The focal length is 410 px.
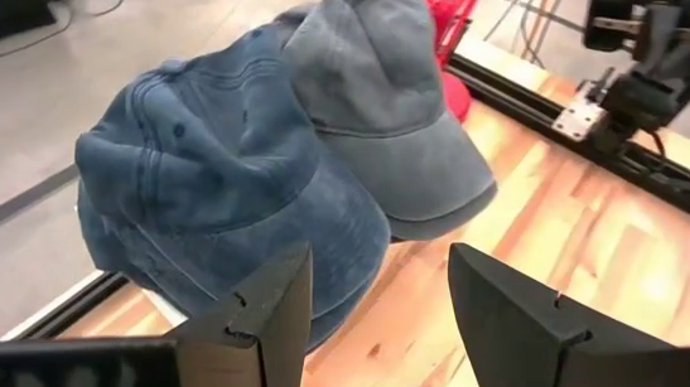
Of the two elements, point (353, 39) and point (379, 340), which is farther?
point (379, 340)

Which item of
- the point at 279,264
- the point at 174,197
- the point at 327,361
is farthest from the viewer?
the point at 327,361

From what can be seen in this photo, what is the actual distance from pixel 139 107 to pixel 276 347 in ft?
0.77

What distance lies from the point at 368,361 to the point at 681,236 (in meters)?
0.56

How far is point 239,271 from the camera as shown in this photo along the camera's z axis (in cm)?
25.3

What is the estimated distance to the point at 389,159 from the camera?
278 millimetres

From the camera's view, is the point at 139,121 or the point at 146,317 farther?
the point at 146,317

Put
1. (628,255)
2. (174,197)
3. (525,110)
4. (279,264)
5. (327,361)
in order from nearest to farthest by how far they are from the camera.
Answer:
(279,264) < (174,197) < (327,361) < (628,255) < (525,110)

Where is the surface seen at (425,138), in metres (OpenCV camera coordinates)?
(0.056, -0.038, 0.282)

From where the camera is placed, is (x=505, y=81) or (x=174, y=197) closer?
(x=174, y=197)

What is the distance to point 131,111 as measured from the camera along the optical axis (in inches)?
10.17

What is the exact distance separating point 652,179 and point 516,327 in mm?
778

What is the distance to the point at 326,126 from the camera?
0.915ft

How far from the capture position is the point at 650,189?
69.0 centimetres

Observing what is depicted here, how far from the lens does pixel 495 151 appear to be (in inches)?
29.12

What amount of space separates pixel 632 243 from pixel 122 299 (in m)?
0.74

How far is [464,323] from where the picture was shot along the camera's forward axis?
94 mm

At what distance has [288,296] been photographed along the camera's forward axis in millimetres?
77

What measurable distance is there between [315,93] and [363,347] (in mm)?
338

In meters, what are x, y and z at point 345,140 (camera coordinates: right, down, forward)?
(0.000, -0.036, 0.279)

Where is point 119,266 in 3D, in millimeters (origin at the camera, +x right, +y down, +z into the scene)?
(-160, 52, 289)

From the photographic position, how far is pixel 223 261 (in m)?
0.25

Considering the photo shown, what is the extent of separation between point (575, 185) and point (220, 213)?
658mm
